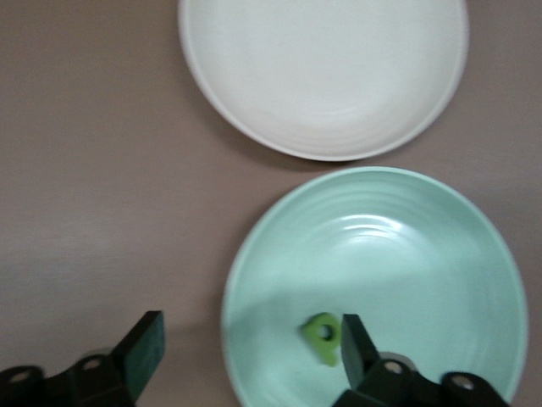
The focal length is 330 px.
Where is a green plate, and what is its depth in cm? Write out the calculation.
Pixel: (383, 245)
Endpoints: (226, 291), (520, 280)
Apparent size = √((520 − 226)² + (291 − 280)²) = 294 px
Real size ≈ 19.4 cm
Depth = focal length × real size / apparent size = 330 × 19.4 / 294 = 21.8 cm
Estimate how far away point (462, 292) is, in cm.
23.1
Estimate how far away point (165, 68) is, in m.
0.239
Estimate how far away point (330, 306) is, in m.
0.228
